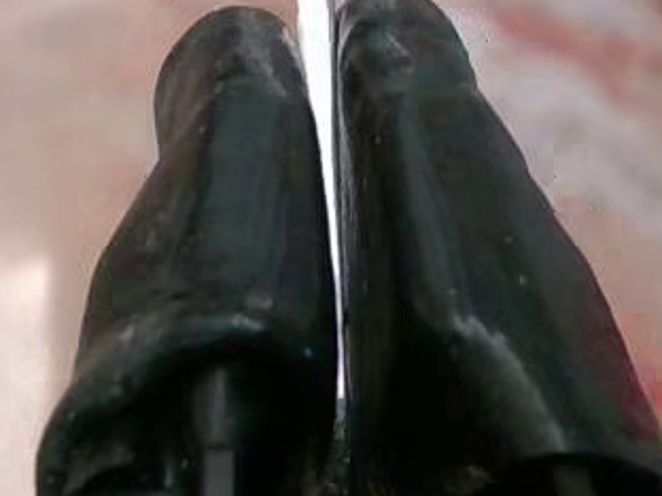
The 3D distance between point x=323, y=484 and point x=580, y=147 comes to 20 centimeters.
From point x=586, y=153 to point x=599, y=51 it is 6 centimeters.
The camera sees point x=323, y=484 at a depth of 8 centimeters.
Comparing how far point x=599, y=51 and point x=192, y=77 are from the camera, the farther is point x=599, y=51.
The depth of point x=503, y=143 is 7 centimeters.
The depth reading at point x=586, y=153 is 25 centimeters.
